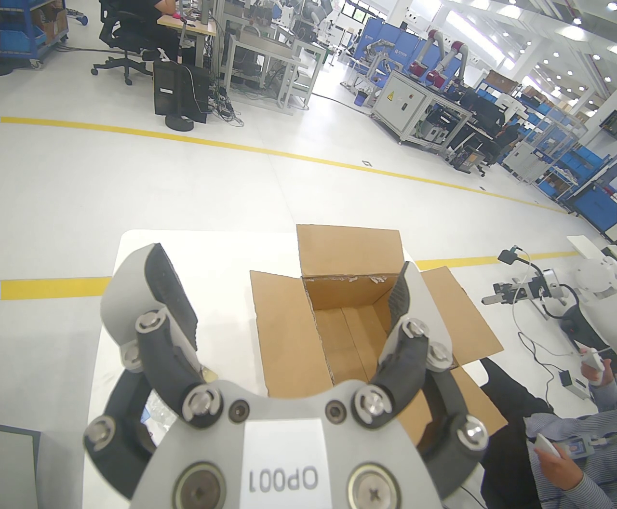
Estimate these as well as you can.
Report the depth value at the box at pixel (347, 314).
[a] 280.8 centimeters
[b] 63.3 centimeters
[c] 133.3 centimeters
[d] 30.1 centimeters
[b]

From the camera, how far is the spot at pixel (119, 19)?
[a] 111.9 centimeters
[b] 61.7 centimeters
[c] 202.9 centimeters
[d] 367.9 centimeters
[c]

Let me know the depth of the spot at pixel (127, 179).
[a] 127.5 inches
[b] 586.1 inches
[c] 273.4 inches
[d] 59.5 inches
[d]

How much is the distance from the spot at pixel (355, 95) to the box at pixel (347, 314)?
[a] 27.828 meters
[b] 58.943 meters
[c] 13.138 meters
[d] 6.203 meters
[d]

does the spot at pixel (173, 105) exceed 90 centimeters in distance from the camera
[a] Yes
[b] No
[a]

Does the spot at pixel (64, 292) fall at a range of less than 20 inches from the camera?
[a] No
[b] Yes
[a]

